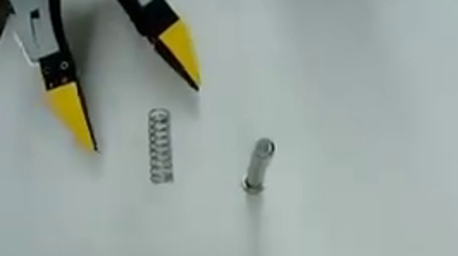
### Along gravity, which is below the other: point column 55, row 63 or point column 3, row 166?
Point column 3, row 166 is lower.

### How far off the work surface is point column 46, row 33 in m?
Its height is 0.078 m.

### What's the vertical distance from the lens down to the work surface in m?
The camera is at 0.240 m.

